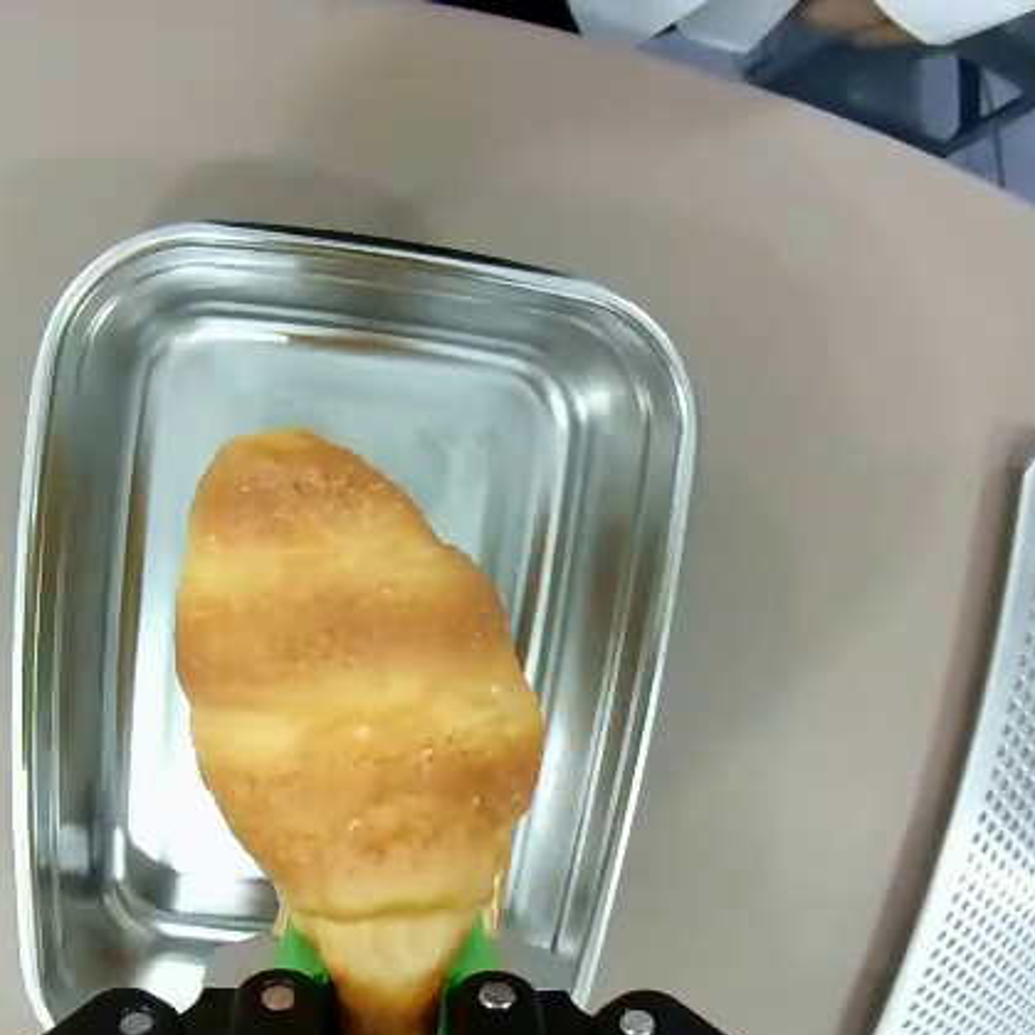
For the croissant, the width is 0.044 meters.
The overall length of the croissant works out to 0.073 meters.
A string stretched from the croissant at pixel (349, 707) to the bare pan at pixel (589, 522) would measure 0.116 meters.
